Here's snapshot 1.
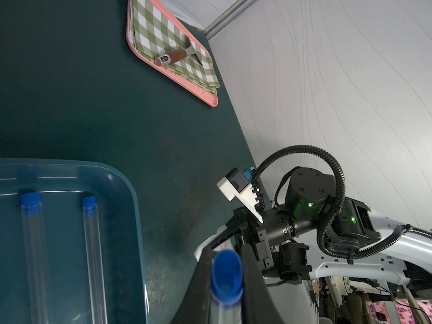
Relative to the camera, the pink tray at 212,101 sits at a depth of 58.4 centimetres.
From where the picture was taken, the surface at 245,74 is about 70.2 centimetres away.
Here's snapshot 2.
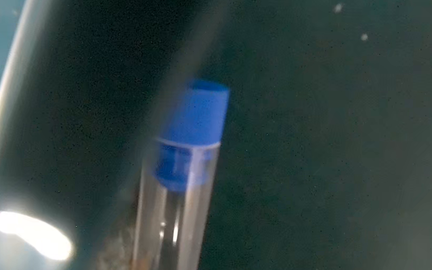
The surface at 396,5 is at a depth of 7.8 centimetres.
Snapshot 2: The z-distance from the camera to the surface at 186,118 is 7.5 centimetres.
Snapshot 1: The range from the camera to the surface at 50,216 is 21.6 centimetres.
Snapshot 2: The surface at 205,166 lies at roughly 7.9 centimetres from the camera.
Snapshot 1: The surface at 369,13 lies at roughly 48.7 centimetres from the camera.
